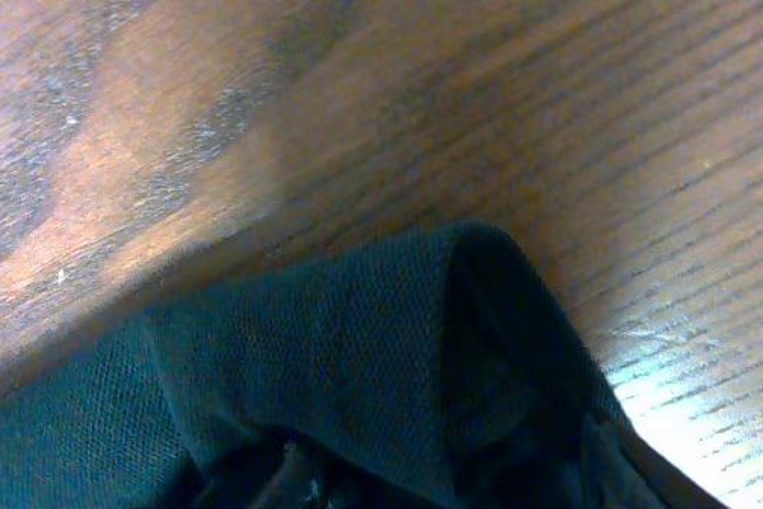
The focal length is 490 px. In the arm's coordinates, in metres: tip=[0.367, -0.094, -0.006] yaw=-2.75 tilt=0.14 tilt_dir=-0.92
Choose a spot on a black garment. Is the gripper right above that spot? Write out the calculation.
Black garment: at (366, 390)
Spot straight below the gripper: (449, 449)
Offset right in the picture: about -0.013 m
Offset up in the picture: about 0.019 m
Picture right, in the arm's axes = (cos(yaw), sin(yaw)) = (cos(-2.75), sin(-2.75)) = (-0.924, -0.382)
Picture up, in the arm's axes = (-sin(yaw), cos(yaw)) = (0.382, -0.924)
Move = offset right * picture right + offset up * picture up = -0.013 * (-0.924, -0.382) + 0.019 * (0.382, -0.924) = (0.019, -0.013) m
New position = tip + move = (0.367, -0.094) + (0.019, -0.013) = (0.386, -0.107) m
Length of the move = sqrt(0.019^2 + (-0.013)^2) = 0.023 m
Lined up (within 0.02 m)? 0.023 >= 0.02, so no
